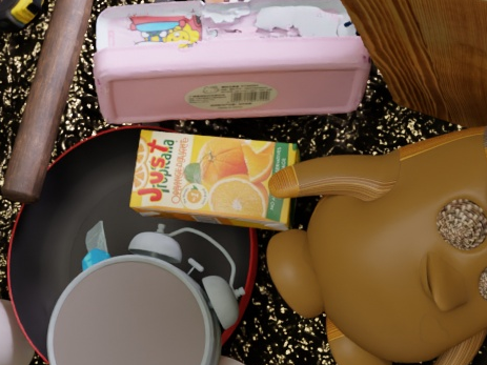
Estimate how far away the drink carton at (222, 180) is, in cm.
71.2
